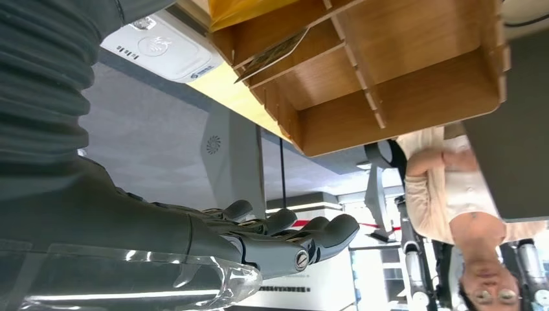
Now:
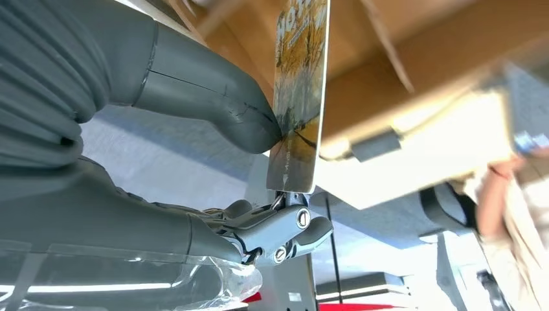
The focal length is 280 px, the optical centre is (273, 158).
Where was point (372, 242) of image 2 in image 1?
[316, 168]
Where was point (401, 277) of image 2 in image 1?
[337, 196]
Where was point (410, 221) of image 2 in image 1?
[351, 153]
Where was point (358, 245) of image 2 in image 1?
[304, 169]
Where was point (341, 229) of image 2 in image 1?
[290, 155]
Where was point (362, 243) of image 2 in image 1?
[308, 168]
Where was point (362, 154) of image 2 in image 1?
hidden
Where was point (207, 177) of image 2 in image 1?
[163, 102]
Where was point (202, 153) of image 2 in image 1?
[158, 78]
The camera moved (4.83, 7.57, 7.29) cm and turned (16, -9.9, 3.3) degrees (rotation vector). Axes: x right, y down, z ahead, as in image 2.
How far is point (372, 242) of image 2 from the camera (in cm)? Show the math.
Match in image 1: (316, 168)
Lens distortion: small
Without the rotation = (316, 168) rotated by (-16, 9.9, -3.3) degrees = (374, 247)
Disparity in y = 247 - 242 = 5 px, too small to triangulate
Estimated depth ≈ 353.9 cm
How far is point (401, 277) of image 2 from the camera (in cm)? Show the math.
Match in image 1: (337, 196)
Lens distortion: small
Without the rotation = (337, 196) rotated by (-16, 9.9, -3.3) degrees = (404, 280)
Disparity in x = 404 - 401 = 3 px, too small to triangulate
Estimated depth ≈ 554.7 cm
